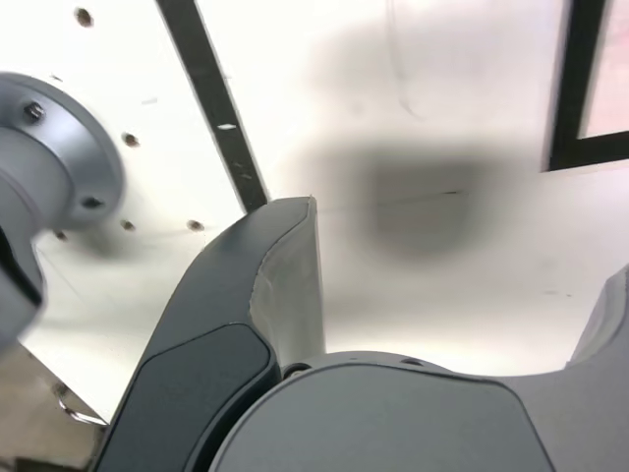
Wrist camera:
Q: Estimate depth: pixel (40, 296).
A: 21.8 centimeters
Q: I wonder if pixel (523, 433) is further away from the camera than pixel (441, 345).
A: no
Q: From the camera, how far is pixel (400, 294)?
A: 30.1 centimeters
